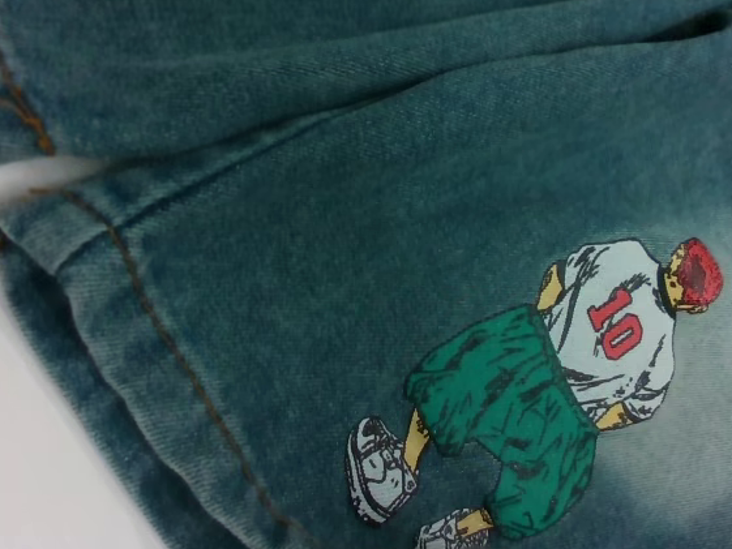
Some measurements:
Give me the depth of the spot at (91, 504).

6.4 inches

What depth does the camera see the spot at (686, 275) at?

11.3 inches

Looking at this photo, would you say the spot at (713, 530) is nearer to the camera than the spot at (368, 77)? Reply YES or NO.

NO

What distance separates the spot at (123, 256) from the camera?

6.6 inches

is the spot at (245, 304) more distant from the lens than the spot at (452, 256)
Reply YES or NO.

NO

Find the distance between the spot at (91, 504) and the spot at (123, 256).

2.0 inches

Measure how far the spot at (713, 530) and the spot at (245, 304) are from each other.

6.8 inches

